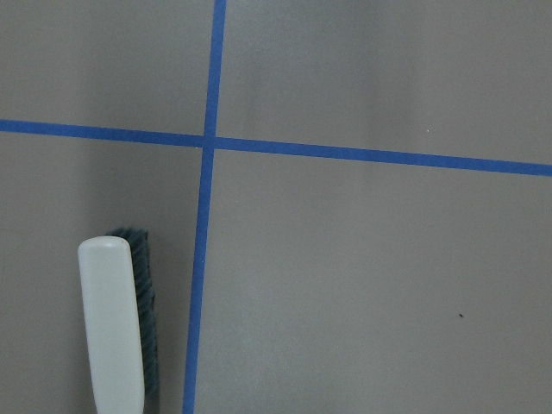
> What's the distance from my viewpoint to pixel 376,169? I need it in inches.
It's 13.6 inches away.
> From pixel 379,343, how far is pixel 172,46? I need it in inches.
That's roughly 12.3 inches.
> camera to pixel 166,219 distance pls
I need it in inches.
Looks like 13.5 inches.
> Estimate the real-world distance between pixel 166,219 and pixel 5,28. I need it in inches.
Looks like 8.3 inches.
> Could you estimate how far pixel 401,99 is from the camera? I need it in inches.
It's roughly 13.5 inches from the lens.
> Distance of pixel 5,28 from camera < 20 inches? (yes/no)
Yes.
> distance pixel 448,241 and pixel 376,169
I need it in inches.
Approximately 3.6 inches.
